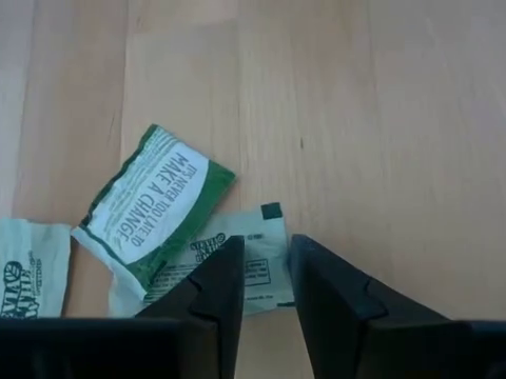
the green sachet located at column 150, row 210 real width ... 4.7 cm.
